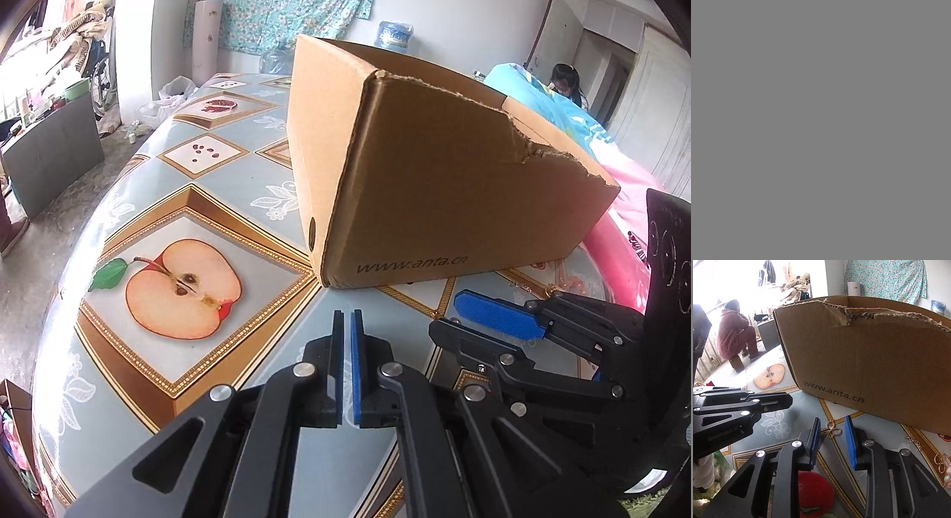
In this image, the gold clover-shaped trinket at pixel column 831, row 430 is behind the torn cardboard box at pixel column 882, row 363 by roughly 4 centimeters.
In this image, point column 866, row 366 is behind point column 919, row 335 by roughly 4 centimeters.
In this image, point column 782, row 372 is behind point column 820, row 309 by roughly 15 centimeters.
